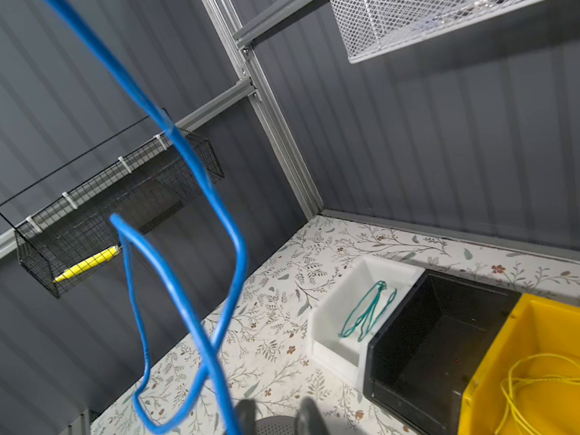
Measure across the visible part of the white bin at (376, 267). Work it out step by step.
Real span ≈ 18.5 cm
Edge pixels: (327, 368), (384, 258)
Span in pixels = √((384 - 327)² + (368 - 258)²) = 124 px
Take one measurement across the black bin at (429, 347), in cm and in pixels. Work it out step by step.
Real span ≈ 18.4 cm
Edge pixels: (402, 421), (462, 278)
Span in pixels = √((462 - 402)² + (421 - 278)²) = 155 px
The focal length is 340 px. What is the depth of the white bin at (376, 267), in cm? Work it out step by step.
Distance from the camera = focal length · real span / span in pixels = 340 · 18.5 / 124 = 50.7 cm
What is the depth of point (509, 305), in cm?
38.3
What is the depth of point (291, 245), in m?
0.887
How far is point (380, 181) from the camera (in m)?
0.745
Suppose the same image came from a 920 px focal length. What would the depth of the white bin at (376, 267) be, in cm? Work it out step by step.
Distance from the camera = focal length · real span / span in pixels = 920 · 18.5 / 124 = 137.3 cm
